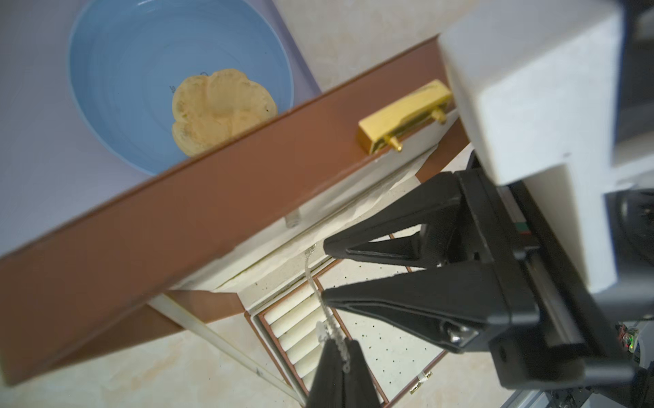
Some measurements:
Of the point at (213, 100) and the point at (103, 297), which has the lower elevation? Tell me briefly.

Of the point at (213, 100) and the point at (103, 297), the point at (213, 100) is lower.

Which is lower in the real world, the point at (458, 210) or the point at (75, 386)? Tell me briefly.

Of the point at (458, 210) and the point at (75, 386), the point at (75, 386) is lower.

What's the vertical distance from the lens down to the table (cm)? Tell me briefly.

The lens's height over the table is 27.9 cm.

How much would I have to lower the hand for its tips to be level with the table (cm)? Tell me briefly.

The tool tip's height over the table is 18.7 cm.

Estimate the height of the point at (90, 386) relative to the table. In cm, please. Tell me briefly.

The point at (90, 386) is 0.0 cm above the table.

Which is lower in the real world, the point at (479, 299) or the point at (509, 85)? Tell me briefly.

The one that's lower is the point at (479, 299).

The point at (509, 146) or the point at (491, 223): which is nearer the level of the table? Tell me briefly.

Of the point at (509, 146) and the point at (491, 223), the point at (491, 223) is lower.

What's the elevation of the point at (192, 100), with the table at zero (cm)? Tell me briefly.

Measured up from the table, the point at (192, 100) is at 4.3 cm.

